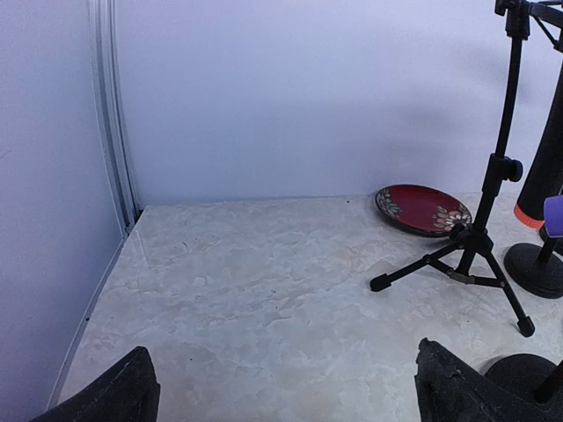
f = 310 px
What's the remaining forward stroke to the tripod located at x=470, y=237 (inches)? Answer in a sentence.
In the gripper's forward direction, the gap from the tips to the tripod located at x=470, y=237 measures 7.0 in.

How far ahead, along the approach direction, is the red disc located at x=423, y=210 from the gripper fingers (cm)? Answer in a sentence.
The red disc located at x=423, y=210 lies ahead of the gripper tips, along the gripper axis, by 35.4 cm.

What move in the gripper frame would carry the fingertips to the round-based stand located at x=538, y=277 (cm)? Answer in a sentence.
The hand-frame displacement from the fingertips to the round-based stand located at x=538, y=277 is 32.8 cm right, 11.9 cm down and 16.5 cm forward.

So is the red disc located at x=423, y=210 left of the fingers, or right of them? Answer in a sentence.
To bring the tool in line with the red disc located at x=423, y=210, nudge it right.

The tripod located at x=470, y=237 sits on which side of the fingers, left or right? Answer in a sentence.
Relative to the gripper, the tripod located at x=470, y=237 is on the right.

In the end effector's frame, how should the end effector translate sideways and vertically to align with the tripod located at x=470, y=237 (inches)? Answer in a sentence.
In the gripper frame, pointing the fingers straight at the tripod located at x=470, y=237 calls for a shift of 7.7 in right and 2.4 in down.

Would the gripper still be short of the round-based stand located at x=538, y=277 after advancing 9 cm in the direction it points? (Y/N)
Y.

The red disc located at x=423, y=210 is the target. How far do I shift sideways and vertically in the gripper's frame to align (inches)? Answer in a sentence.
To line the gripper up with the red disc located at x=423, y=210 in its own frame, it should move 8.9 in right and 4.6 in down.

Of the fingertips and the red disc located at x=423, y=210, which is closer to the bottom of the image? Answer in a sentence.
The fingertips are nearer the bottom of the image than the red disc located at x=423, y=210.

